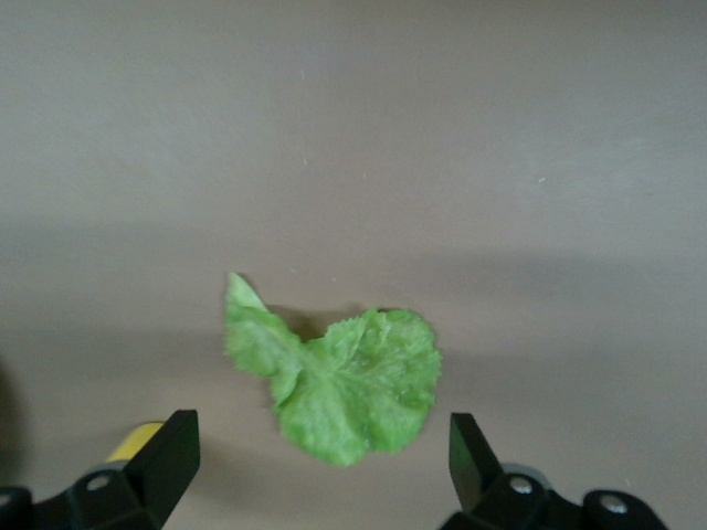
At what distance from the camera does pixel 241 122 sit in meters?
0.27

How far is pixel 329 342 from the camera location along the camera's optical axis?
28.1cm

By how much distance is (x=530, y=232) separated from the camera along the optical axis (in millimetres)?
292

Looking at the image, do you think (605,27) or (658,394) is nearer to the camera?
(605,27)

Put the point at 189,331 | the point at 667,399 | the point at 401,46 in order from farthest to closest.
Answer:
the point at 667,399 > the point at 189,331 > the point at 401,46

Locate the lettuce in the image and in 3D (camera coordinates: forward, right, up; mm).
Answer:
(341, 381), at (297, -10, -80)

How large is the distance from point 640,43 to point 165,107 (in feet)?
1.01

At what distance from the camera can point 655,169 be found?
28.7cm

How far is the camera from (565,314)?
0.30m

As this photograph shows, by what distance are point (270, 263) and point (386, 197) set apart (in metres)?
0.09

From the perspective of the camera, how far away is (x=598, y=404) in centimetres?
31.5

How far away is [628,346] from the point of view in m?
0.31

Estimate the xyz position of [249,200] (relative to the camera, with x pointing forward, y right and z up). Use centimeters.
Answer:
(28.1, -7.1, 4.4)

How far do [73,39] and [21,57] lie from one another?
0.112 feet

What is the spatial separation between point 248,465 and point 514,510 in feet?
0.87

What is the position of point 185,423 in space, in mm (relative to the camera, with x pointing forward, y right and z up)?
(138, -56, -51)

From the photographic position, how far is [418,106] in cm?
27.5

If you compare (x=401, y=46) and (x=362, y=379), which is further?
(x=362, y=379)
